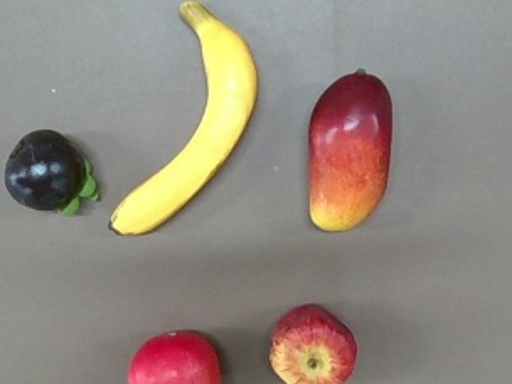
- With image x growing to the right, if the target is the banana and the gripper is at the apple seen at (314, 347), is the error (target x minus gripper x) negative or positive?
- Negative.
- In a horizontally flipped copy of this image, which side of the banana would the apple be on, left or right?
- Left.
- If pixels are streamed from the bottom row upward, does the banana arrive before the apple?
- No.
